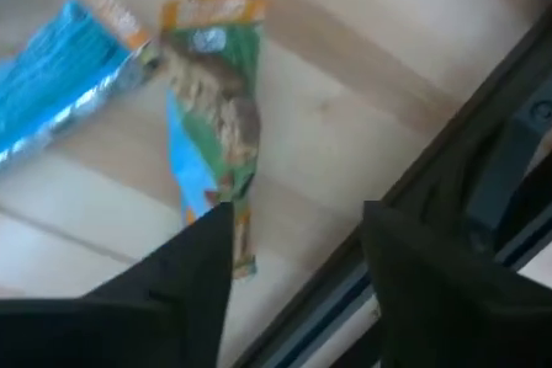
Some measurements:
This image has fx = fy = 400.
**Hooking the blue bar @ (1, 110) and towing it leftward across the picture would take it which way, away from the centre or toward the centre?
A. away from the centre B. toward the centre**
A

**Would a leftward swipe starting at the black frame rail @ (507, 159), as seen by the camera, head toward the blue bar @ (1, 110)?
A. yes B. no**
A

**Would the test x < width / 2 evaluate to true for the black frame rail @ (507, 159)?
A. yes B. no**
B

